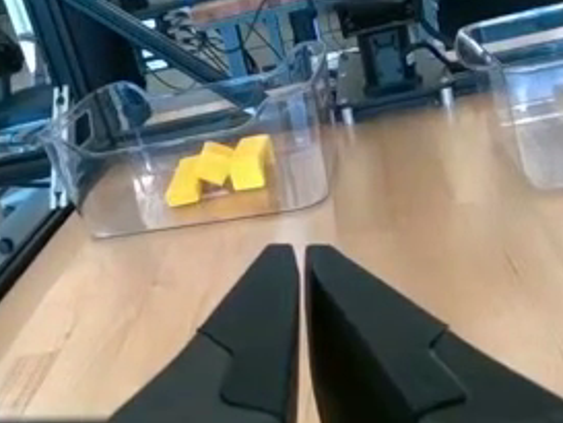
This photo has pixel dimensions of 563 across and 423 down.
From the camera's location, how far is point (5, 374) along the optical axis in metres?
0.430

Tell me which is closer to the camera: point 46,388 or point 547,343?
point 547,343

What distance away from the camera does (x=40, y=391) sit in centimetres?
40.6

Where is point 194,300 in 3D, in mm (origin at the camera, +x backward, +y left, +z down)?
(-465, 61, 61)

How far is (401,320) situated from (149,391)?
0.031m

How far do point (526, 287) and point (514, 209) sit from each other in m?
0.097

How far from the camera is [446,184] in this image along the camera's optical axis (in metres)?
0.540

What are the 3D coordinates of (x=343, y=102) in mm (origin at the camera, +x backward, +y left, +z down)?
(-727, -67, -121)

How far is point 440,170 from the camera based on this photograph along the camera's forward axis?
1.854ft

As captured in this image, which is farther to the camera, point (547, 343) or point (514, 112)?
point (514, 112)

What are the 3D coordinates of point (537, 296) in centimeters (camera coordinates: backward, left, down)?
(-38.8, -14.4, 4.7)

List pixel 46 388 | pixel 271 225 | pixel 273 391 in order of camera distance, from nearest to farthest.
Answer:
1. pixel 273 391
2. pixel 46 388
3. pixel 271 225

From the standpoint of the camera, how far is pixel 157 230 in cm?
58.3

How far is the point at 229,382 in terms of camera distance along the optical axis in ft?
0.213

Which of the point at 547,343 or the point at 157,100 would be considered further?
the point at 157,100

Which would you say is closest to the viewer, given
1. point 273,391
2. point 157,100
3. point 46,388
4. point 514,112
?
point 273,391

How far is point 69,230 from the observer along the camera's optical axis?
62.9 centimetres

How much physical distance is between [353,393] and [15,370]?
0.402 metres

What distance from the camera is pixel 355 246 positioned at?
485mm

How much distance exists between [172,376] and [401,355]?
2.4 centimetres

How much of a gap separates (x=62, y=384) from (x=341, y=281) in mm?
359

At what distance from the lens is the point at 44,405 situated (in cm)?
39.2

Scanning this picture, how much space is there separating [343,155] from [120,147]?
24.9 cm
